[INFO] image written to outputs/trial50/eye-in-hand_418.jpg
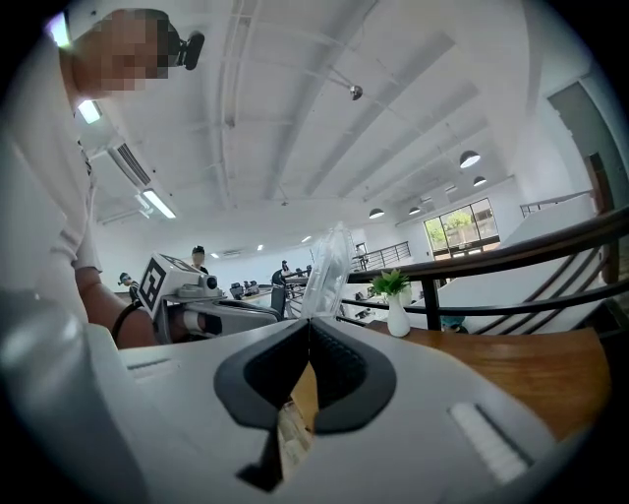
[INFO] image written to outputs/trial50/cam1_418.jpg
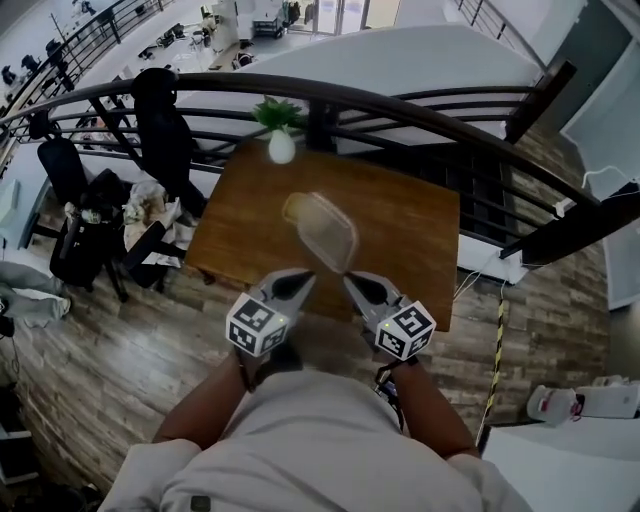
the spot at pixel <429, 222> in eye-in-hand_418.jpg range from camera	17.4 feet.
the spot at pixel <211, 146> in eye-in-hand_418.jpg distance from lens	6.8 feet.
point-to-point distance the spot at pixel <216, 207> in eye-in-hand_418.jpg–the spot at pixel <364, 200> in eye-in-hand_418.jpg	18.7 feet.
